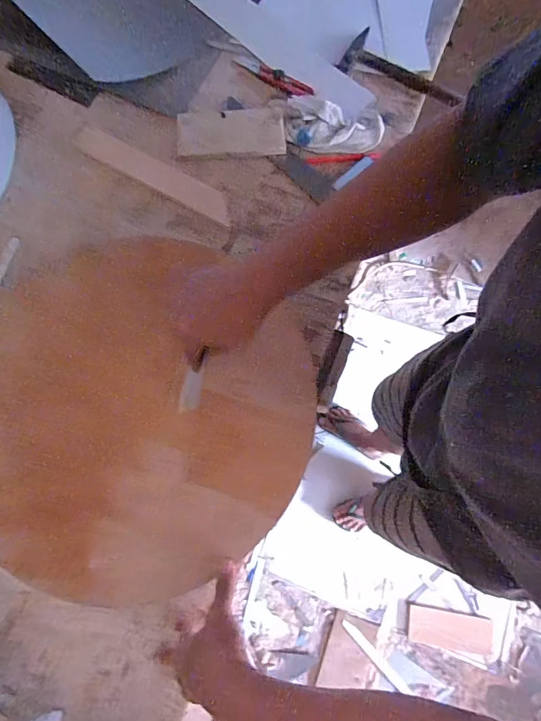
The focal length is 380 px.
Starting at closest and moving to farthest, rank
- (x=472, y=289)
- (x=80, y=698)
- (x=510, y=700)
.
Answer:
(x=80, y=698) < (x=510, y=700) < (x=472, y=289)

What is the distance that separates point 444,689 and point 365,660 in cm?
23.5

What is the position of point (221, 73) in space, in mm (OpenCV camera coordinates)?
(-84, -498, 659)

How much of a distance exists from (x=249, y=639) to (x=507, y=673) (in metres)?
0.756

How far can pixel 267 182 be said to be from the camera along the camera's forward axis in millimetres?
653

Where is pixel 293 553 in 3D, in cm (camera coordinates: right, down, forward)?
(7.5, 62.5, 122.7)

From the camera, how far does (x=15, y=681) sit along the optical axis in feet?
1.568

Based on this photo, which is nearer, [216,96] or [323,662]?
[216,96]

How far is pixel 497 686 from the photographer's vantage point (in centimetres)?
110.3

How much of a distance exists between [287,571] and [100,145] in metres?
1.238

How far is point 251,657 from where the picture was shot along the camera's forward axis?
3.714 feet

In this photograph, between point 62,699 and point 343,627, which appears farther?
point 343,627

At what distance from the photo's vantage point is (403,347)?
1.389 meters

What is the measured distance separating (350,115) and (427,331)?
91.0 cm

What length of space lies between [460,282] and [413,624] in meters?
1.193

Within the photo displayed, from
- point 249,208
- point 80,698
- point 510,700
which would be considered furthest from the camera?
point 510,700

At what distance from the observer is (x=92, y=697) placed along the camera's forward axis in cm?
47.2

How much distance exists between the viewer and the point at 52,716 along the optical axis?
1.511 feet

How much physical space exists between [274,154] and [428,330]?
0.959 m

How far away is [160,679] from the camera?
1.583 feet

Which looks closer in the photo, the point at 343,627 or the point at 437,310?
the point at 343,627

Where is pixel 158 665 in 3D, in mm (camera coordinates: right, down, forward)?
(-143, 389, 484)

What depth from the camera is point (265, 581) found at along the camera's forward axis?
1202mm
